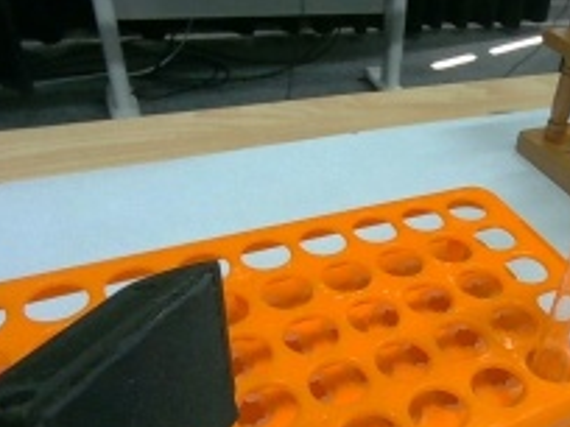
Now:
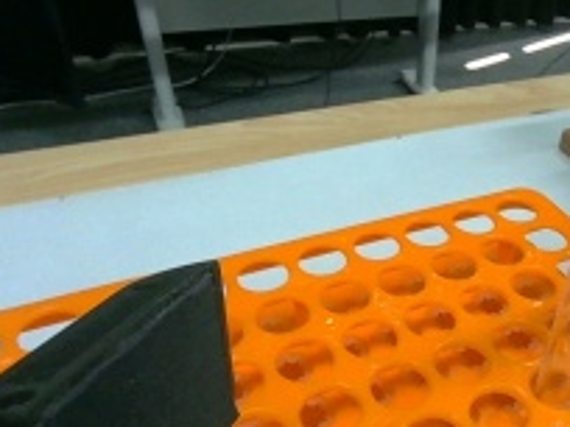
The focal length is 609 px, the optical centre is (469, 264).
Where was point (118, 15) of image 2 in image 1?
out of view
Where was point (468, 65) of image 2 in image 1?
[434, 65]
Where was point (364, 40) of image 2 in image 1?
[329, 36]
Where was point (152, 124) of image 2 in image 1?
[105, 112]
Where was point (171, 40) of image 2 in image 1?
[128, 27]
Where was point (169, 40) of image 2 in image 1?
[125, 27]
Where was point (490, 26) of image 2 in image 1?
[457, 27]
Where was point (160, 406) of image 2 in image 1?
on the gripper
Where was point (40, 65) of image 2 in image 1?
out of view
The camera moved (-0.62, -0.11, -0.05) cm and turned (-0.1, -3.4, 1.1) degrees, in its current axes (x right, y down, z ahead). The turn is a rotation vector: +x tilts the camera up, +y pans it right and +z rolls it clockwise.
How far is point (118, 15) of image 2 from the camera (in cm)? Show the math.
In image 1: out of view, so can't triangulate
Depth ≈ 185.3 cm
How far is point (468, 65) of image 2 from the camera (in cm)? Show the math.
In image 1: (434, 65)
Lens distortion: small
Without the rotation = (434, 65) rotated by (0.1, 3.4, -1.1) degrees = (466, 65)
Disparity in x = 466 - 468 = -2 px, too small to triangulate
Depth ≈ 218.1 cm
